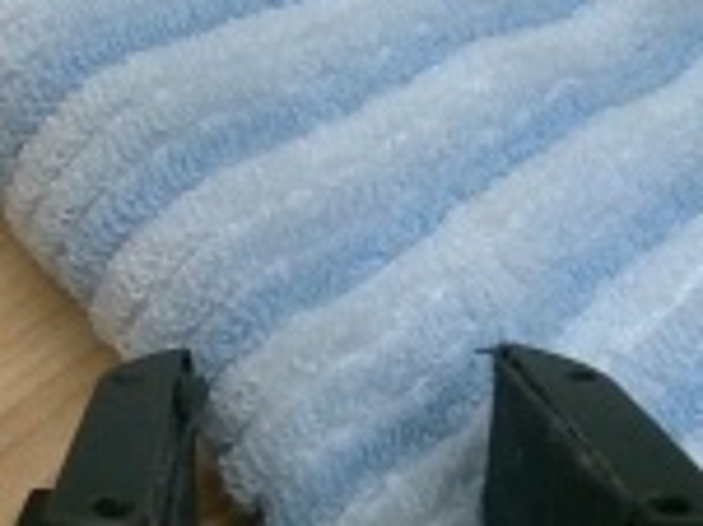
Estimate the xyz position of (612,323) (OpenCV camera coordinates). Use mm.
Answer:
(28, 7, 112)

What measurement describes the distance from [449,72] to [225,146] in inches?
1.53

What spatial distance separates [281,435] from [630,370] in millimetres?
39

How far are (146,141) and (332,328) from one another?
29 mm

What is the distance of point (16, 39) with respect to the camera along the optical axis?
0.383 feet

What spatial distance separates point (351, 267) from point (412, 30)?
0.047 m

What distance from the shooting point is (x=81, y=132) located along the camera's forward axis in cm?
11.3

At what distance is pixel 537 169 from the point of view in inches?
5.01

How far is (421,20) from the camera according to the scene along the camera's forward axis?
0.143 metres

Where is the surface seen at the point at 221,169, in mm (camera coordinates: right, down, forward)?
(-14, -10, 107)

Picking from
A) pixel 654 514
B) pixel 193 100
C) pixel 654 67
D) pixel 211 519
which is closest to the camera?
pixel 654 514

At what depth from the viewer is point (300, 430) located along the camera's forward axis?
94 mm

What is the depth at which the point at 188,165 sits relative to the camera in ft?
0.349

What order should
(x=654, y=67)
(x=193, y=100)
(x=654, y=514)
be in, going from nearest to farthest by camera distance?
(x=654, y=514) < (x=193, y=100) < (x=654, y=67)

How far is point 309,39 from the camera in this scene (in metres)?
0.131

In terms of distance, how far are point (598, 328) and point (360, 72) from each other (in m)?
0.044

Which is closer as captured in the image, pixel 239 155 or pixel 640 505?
pixel 640 505

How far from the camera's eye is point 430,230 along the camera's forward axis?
11.4cm

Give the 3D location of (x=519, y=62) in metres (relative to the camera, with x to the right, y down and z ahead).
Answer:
(0.022, -0.026, 0.143)

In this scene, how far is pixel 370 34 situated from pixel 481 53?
16 millimetres

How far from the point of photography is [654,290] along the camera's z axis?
11.8 centimetres

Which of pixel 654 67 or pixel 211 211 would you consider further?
pixel 654 67

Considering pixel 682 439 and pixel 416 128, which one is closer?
pixel 682 439
